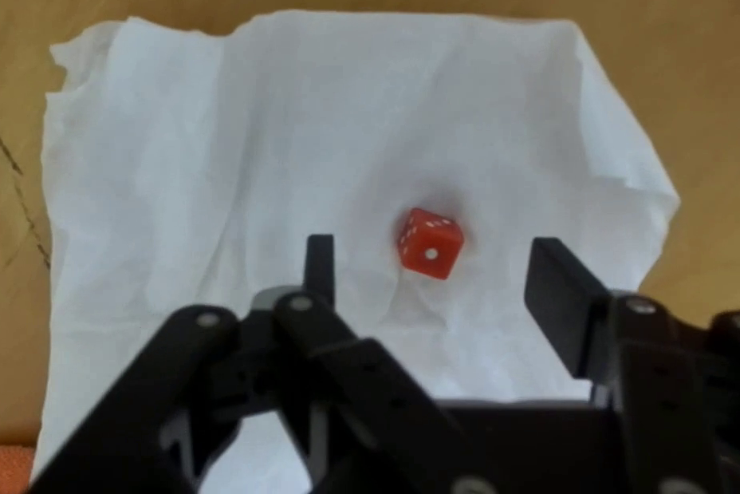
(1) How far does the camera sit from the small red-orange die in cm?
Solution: Approximately 17.5 cm.
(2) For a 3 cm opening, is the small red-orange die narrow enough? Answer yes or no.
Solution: Yes.
